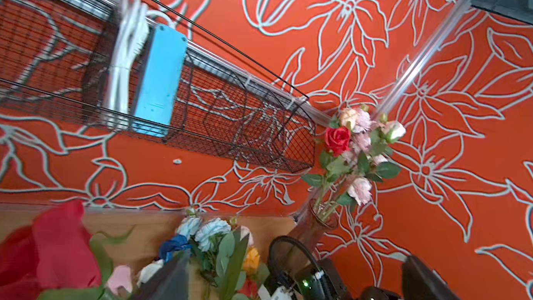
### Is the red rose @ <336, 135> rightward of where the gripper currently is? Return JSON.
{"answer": true}

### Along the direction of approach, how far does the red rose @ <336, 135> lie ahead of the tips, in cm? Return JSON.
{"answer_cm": 39.8}

